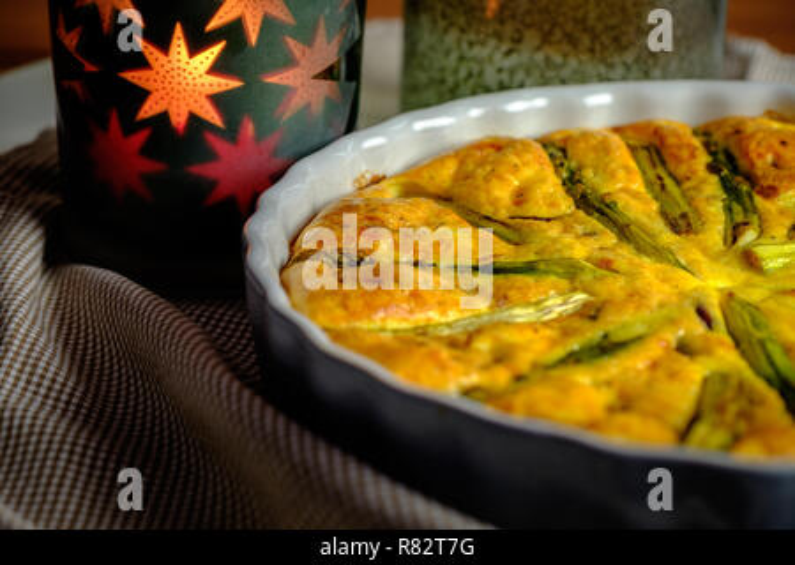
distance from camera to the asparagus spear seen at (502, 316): 543 mm.
